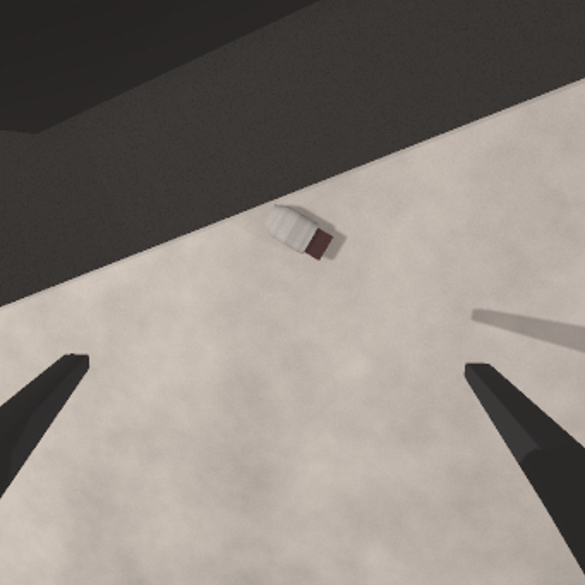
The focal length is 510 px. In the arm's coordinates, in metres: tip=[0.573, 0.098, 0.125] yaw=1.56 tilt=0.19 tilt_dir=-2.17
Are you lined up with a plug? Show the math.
Plug: pixel (297, 232)
Where the gripper would land: (315, 278)
Error right in the image ≈ -0.008 m
Error up in the image ≈ 0.025 m
Image right, in the arm's axes = (cos(yaw), sin(yaw)) = (cos(1.56), sin(1.56)) = (0.011, 1.000)
Image up, in the arm's axes = (-sin(yaw), cos(yaw)) = (-1.000, 0.011)
Move = error right * image right + error up * image up = -0.008 * (0.011, 1.000) + 0.025 * (-1.000, 0.011) = (-0.025, -0.008) m
Target = tip + move = (0.573, 0.098) + (-0.025, -0.008) = (0.548, 0.090) m
Length of the move = sqrt((-0.025)^2 + (-0.008)^2) = 0.026 m
Lined up (within 0.02 m)? 0.026 >= 0.02, so no
